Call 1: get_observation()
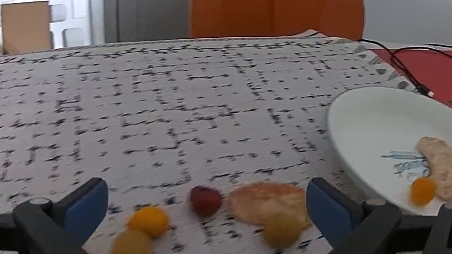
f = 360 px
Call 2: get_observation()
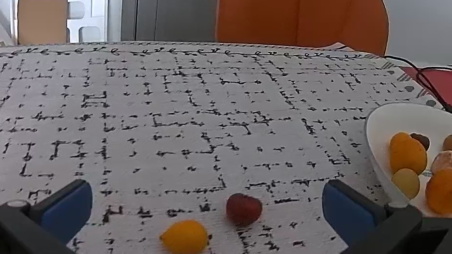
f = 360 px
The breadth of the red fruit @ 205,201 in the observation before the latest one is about 25 millimetres.
